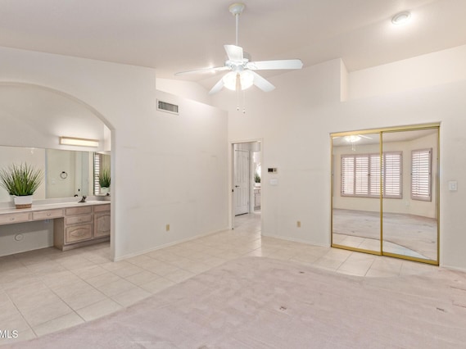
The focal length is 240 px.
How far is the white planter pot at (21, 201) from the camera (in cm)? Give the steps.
Edge pixels: (13, 201), (32, 201)
Real size ≈ 31.5 cm
Size in pixels = 32 - 13 = 19 px
Distance from the camera = focal length * real size / size in pixels = 240 * 31.5 / 19 = 397.9 cm
